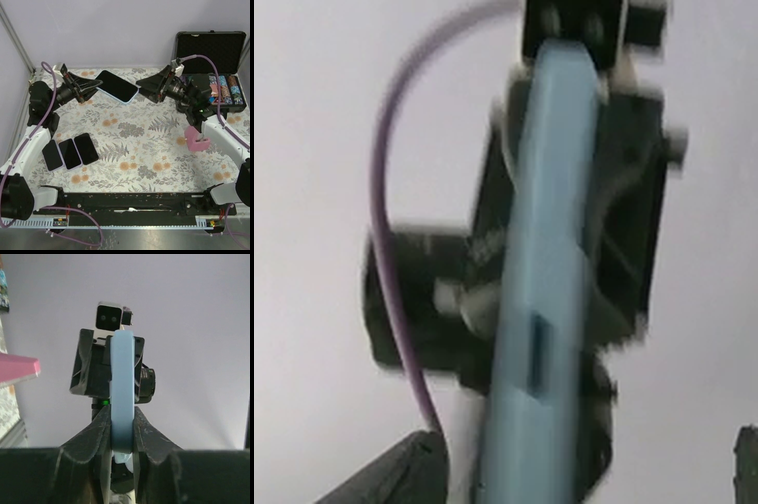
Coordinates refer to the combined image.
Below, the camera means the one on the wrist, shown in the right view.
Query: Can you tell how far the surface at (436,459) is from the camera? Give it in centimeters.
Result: 13.9 cm
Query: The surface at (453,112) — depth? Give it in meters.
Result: 0.759 m
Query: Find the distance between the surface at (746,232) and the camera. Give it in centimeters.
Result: 76.6 cm
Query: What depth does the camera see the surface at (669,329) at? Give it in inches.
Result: 31.4 in
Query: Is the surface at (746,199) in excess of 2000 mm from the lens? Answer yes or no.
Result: No
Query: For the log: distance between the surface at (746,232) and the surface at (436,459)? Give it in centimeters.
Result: 66.7 cm
